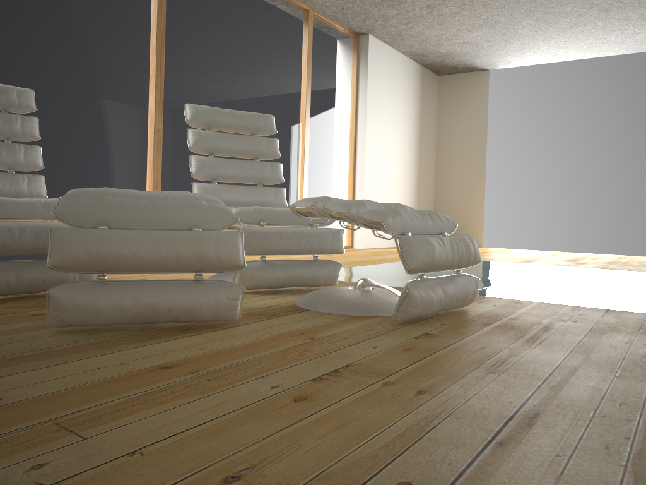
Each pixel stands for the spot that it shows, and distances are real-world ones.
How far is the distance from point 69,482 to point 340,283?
230 centimetres

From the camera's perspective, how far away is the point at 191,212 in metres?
1.81

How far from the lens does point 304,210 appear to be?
215 centimetres

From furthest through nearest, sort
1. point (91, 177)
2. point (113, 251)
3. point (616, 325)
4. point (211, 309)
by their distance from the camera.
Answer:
point (91, 177) > point (616, 325) > point (211, 309) > point (113, 251)

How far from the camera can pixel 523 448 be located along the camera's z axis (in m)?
0.89

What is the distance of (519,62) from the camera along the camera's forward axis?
7328 millimetres

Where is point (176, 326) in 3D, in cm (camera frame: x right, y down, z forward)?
(-45, 31, 174)

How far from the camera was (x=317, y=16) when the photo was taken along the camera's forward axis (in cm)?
574

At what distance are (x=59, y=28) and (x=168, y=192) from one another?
78.9 inches

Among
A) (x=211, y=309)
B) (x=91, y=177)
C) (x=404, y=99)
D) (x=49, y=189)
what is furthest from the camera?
(x=404, y=99)

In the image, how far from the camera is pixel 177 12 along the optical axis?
421 centimetres

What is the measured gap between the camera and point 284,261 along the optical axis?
8.62 ft

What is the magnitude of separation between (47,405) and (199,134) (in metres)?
2.24

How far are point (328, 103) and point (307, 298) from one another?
161 inches

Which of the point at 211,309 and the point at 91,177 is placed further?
the point at 91,177

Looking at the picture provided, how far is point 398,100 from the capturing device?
23.1 feet

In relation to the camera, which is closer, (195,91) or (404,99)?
(195,91)

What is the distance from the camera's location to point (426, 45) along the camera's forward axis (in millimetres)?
6708

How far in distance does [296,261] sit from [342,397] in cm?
156

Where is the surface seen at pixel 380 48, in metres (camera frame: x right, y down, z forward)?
(0.67, -2.08, 6.59)

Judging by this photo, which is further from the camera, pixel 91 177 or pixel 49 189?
pixel 91 177

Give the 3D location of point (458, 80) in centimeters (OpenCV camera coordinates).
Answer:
(193, -206, 796)

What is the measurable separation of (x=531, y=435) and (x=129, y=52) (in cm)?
372
